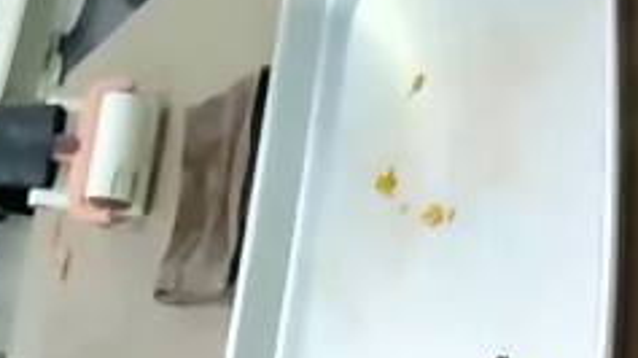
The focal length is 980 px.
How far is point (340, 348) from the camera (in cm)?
51.6
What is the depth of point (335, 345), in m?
0.524
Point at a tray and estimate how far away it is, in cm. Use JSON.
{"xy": [448, 33], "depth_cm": 50.5}
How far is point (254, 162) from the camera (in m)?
0.666
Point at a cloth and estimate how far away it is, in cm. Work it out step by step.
Location: (219, 127)
Edge pixels: (192, 302), (228, 87)
Apparent span = sqrt((228 - 192)**2 + (302 - 87)**2) = 218 px
Real span ~ 16.5 cm
Distance from the camera = focal length * real span / apparent span = 980 * 16.5 / 218 = 74.2 cm
